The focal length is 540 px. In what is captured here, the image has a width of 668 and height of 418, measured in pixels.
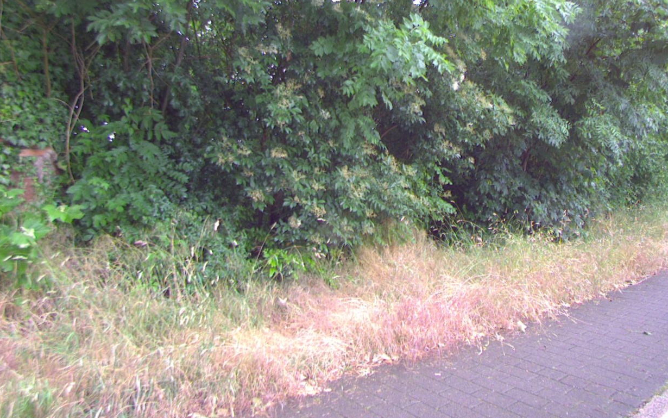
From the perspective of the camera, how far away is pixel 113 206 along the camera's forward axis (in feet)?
13.8

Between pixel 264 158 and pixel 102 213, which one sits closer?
pixel 102 213

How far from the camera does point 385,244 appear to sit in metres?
6.28

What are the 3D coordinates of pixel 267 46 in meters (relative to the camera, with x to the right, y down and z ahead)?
(-0.54, -1.27, 4.32)

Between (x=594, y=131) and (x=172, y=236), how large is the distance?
520 cm

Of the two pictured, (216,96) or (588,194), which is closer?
(216,96)

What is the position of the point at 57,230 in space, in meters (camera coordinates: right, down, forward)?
(-2.11, 0.16, 4.21)

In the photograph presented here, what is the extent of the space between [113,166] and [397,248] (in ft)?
10.8

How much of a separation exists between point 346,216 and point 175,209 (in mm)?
1683

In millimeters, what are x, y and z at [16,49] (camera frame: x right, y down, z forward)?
(-2306, -1116, 3908)

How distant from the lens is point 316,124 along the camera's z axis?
15.7 ft

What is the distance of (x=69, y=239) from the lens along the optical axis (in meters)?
4.29

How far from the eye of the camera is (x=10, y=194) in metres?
3.83

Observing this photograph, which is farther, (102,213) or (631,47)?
(631,47)

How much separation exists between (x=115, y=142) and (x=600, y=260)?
18.8 ft

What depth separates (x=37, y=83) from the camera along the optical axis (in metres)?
4.05

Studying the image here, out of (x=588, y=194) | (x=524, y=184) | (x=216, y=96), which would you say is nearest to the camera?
(x=216, y=96)

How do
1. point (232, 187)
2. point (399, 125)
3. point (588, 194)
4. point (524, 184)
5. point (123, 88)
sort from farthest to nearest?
point (588, 194) > point (524, 184) > point (399, 125) > point (232, 187) > point (123, 88)

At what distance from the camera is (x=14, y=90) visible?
3.94 m

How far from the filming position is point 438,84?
5.78 meters

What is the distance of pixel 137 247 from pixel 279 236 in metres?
1.43

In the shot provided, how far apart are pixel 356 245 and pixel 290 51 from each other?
2.21m

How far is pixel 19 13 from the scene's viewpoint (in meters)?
3.96
